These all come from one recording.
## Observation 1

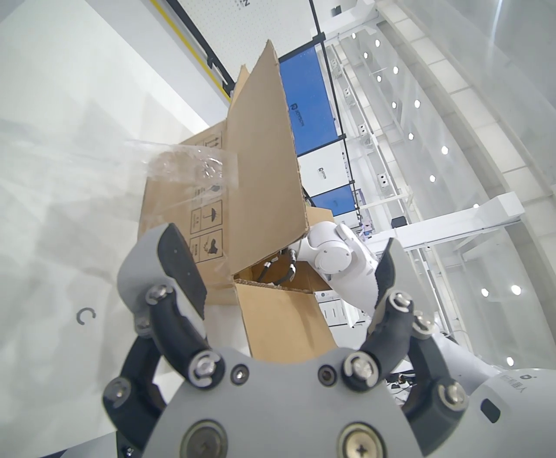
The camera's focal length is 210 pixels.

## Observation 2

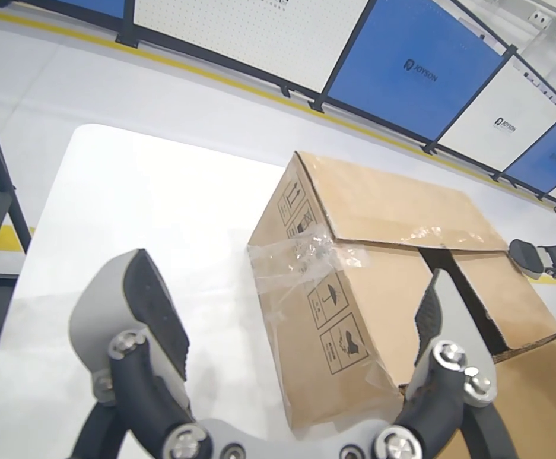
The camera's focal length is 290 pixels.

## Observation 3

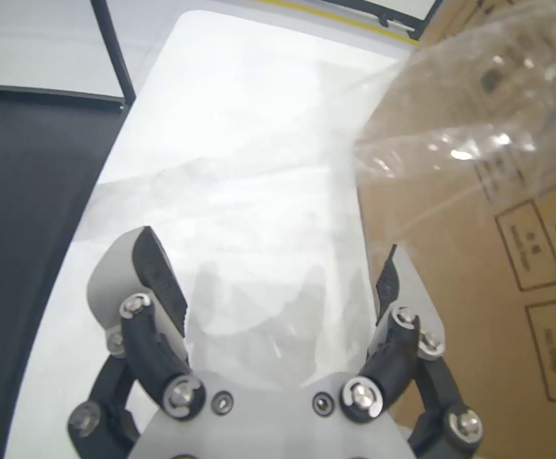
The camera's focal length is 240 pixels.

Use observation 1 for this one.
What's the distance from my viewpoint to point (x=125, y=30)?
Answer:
114.7 centimetres
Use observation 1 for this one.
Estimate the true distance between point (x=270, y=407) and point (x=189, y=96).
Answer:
206.6 centimetres
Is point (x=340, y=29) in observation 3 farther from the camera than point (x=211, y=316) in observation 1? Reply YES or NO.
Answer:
YES
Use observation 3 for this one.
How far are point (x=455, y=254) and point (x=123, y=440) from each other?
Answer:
17.2 centimetres
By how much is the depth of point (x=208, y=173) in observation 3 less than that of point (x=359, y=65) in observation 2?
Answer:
216.8 centimetres
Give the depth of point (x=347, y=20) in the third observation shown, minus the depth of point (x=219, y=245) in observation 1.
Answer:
153.6 centimetres
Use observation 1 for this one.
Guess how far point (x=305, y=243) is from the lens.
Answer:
41.4 centimetres
